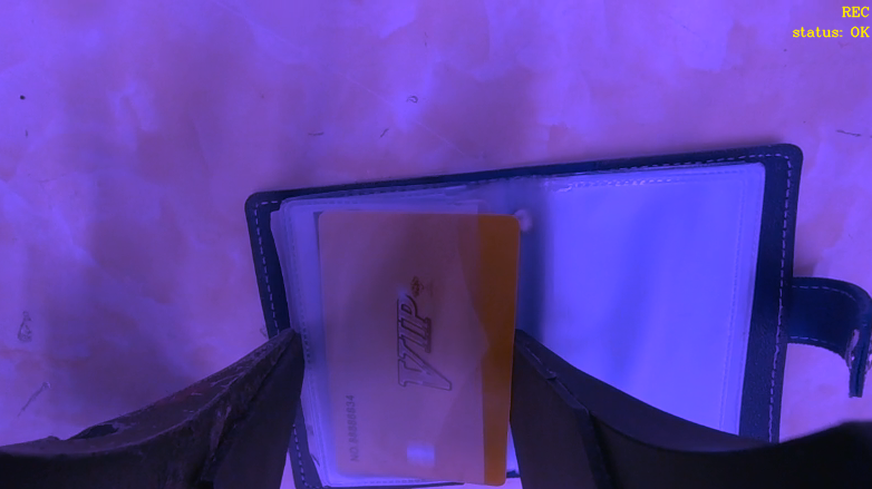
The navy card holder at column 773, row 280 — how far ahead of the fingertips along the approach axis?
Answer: 0.5 inches
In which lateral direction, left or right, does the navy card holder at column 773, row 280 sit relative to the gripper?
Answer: Right
